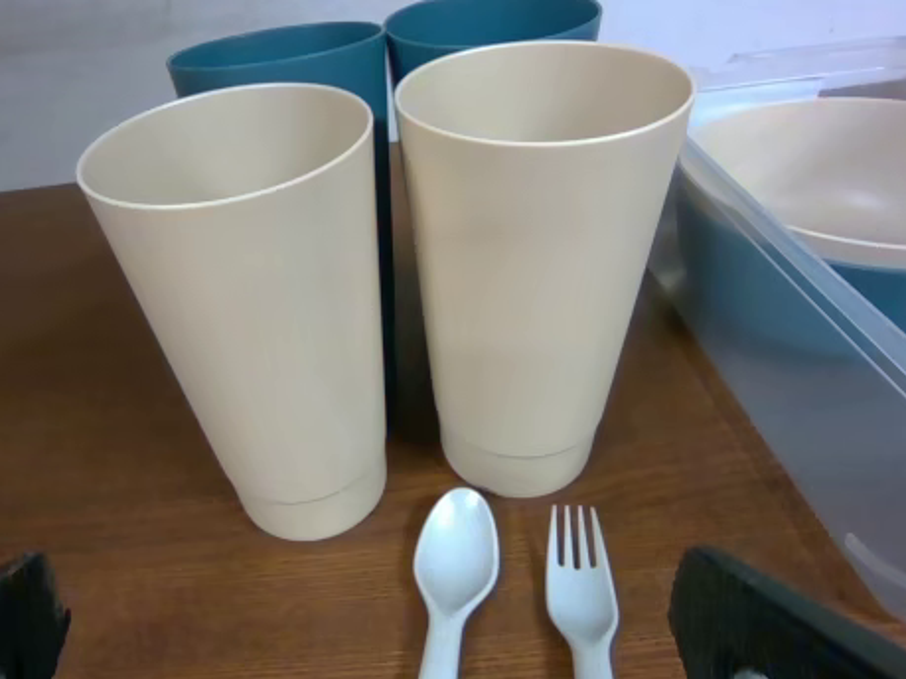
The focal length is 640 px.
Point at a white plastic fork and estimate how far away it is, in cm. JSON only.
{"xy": [579, 581], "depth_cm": 24.5}
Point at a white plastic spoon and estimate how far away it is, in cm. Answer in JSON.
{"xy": [456, 551], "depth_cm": 25.7}
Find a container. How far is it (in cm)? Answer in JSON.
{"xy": [873, 411], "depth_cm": 20.7}
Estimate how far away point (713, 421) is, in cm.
30.5
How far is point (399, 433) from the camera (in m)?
0.32
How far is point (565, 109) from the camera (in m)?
0.24
